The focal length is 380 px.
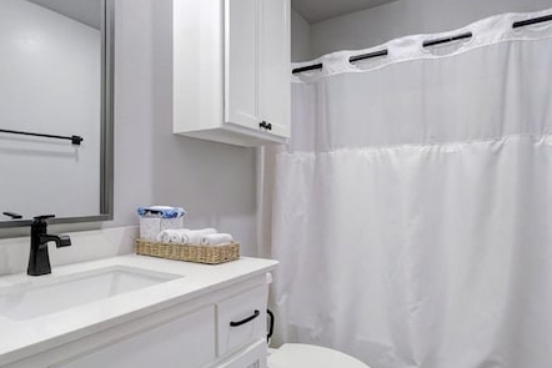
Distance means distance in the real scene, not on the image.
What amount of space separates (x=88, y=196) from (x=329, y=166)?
1.31 metres

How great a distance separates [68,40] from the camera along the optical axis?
120 cm

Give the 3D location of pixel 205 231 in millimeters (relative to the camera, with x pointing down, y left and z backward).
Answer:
(164, 245, -1281)

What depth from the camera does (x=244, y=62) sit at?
61.6 inches

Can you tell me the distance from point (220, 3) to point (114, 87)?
519 millimetres

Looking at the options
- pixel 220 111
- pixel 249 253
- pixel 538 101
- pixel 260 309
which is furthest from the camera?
pixel 249 253

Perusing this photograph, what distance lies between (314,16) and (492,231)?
1793mm

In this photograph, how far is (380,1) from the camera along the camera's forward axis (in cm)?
261

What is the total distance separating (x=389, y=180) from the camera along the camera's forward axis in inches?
79.7

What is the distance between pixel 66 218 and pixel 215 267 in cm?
49

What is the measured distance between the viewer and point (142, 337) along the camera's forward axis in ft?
2.41

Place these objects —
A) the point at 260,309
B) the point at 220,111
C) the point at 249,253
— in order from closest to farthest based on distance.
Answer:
the point at 260,309
the point at 220,111
the point at 249,253

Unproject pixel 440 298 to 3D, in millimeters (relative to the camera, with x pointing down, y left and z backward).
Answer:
(554, -771, -1896)

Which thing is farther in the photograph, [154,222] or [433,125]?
[433,125]

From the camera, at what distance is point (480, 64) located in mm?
1898

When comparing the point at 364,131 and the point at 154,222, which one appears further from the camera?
the point at 364,131

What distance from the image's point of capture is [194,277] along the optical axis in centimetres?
99

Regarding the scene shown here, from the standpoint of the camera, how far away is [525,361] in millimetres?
1753

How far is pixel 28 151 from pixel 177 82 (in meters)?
0.66

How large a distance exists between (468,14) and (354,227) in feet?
4.80

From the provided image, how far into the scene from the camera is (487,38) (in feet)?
6.18

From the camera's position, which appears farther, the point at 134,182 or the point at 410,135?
the point at 410,135

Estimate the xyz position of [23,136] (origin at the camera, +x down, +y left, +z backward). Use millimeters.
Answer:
(-141, 749, -1060)
